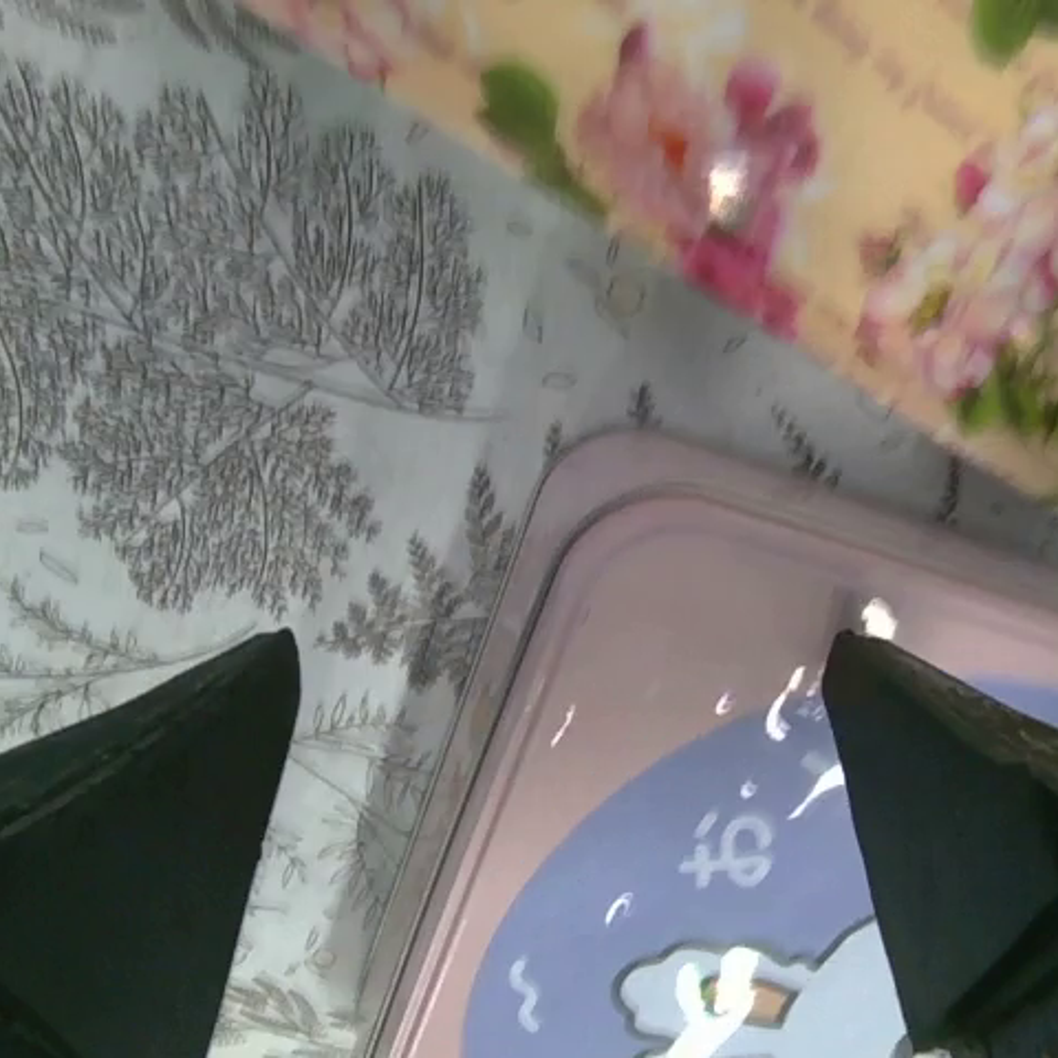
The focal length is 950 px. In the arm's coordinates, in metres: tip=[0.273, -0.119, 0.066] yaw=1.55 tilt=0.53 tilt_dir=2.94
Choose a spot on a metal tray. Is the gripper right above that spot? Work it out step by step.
Metal tray: at (633, 865)
Where the gripper would land: (568, 658)
Error right in the picture ≈ 0.012 m
Error up in the picture ≈ -0.040 m
Picture right, in the arm's axes = (cos(yaw), sin(yaw)) = (cos(1.55), sin(1.55)) = (0.021, 1.000)
Picture up, in the arm's axes = (-sin(yaw), cos(yaw)) = (-1.000, 0.021)
Move = error right × picture right + error up × picture up = 0.012 × (0.021, 1.000) + (-0.040) × (-1.000, 0.021) = (0.040, 0.011) m
Target = tip + move = (0.273, -0.119) + (0.040, 0.011) = (0.313, -0.108) m
Length of the move = √(0.040² + 0.011²) = 0.041 m
Lined up (within 0.02 m)? 0.041 ≥ 0.02, so no
